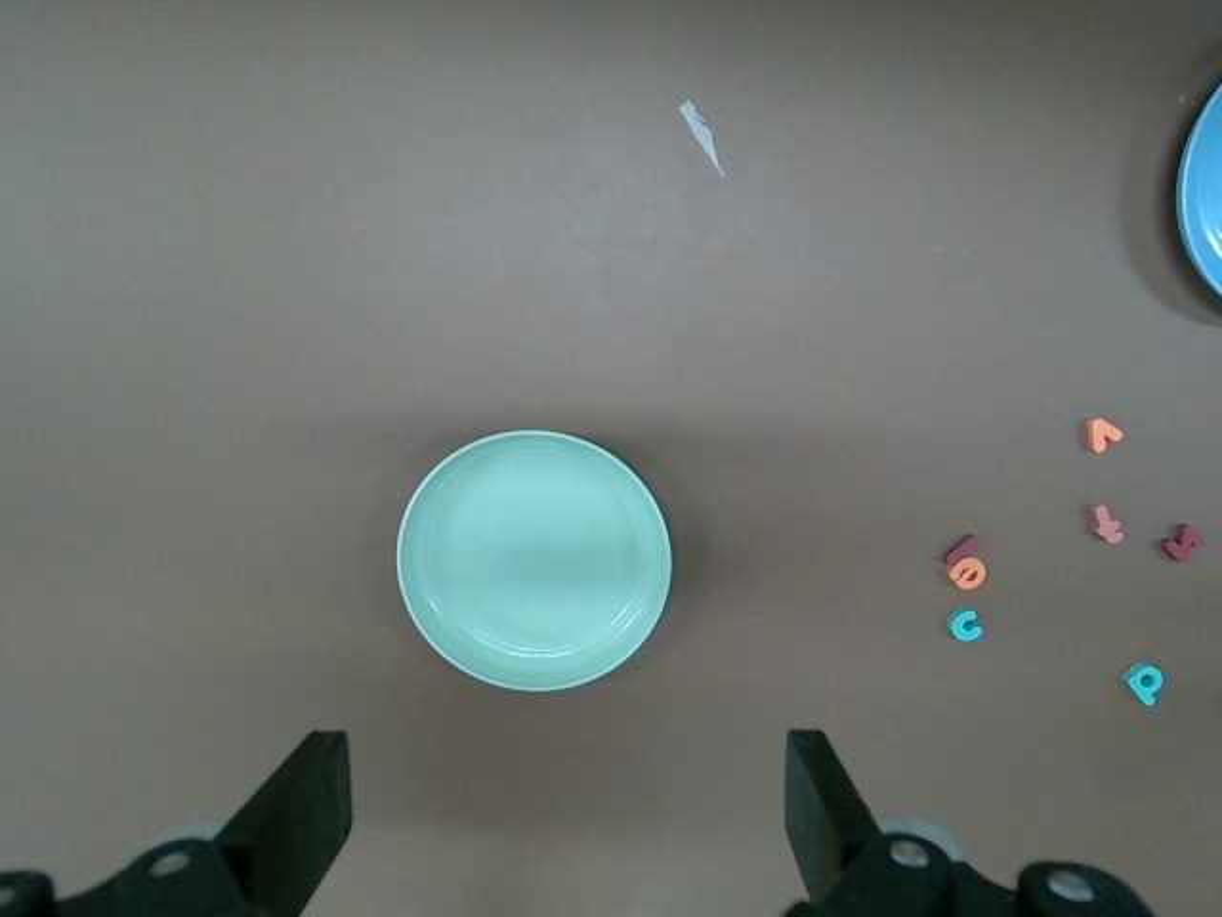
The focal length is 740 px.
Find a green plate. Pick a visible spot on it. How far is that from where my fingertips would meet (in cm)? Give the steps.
Where the fingertips would meet: at (570, 747), depth: about 16.4 cm
Green plate: at (531, 535), depth: about 54.9 cm
Forward = object depth - fingertip depth = 54.9 - 16.4 = 38.5 cm
Right of the fingertips: about -5.3 cm
Down from the fingertips: about -1.2 cm
Total distance = sqrt(forward^2 + right^2 + down^2) = sqrt(38.5^2 + (-5.3)^2 + (-1.2)^2) = 38.9 cm
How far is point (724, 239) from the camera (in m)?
0.51
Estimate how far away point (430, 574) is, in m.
0.55
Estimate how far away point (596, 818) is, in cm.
60.1
